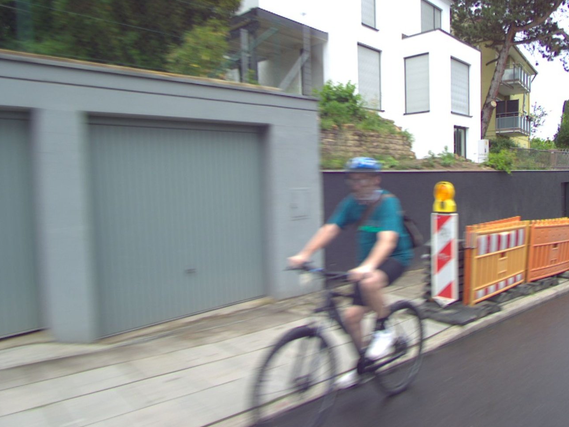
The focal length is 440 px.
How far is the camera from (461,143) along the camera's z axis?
831 inches

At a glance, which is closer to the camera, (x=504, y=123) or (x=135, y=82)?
(x=135, y=82)

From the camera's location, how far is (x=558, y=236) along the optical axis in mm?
7555

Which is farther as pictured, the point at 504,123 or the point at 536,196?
the point at 504,123

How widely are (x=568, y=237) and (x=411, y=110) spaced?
11494 mm

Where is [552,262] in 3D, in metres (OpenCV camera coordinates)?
(4.72, 0.82, 7.47)

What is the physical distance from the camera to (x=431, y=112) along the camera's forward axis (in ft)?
58.1

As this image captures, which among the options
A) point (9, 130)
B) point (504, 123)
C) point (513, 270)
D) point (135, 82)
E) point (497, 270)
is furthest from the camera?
point (504, 123)

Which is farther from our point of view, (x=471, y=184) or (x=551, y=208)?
(x=551, y=208)

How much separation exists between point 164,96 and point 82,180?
1293 millimetres

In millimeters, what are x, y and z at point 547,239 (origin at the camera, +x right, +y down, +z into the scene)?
(4494, 423, 7237)

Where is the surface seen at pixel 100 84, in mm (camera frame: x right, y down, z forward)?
(-1977, -1337, 4784)

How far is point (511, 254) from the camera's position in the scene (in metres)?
6.38

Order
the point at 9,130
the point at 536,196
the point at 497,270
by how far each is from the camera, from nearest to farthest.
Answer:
the point at 9,130, the point at 497,270, the point at 536,196

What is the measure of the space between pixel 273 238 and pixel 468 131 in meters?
16.5

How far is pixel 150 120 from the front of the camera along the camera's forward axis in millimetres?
5371

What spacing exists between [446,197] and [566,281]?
2.69m

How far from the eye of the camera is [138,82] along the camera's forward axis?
5.01 meters

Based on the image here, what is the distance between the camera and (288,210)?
255 inches

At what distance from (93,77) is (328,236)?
3181 mm

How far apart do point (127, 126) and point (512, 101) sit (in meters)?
26.0

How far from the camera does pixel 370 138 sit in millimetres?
11385

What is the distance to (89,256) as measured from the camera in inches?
198
